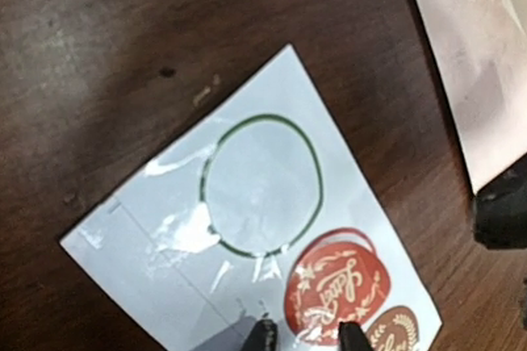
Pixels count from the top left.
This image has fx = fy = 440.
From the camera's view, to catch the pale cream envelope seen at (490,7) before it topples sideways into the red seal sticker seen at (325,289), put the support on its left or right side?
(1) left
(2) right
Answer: 1
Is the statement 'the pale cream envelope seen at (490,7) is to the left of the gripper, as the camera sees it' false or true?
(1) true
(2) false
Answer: 2
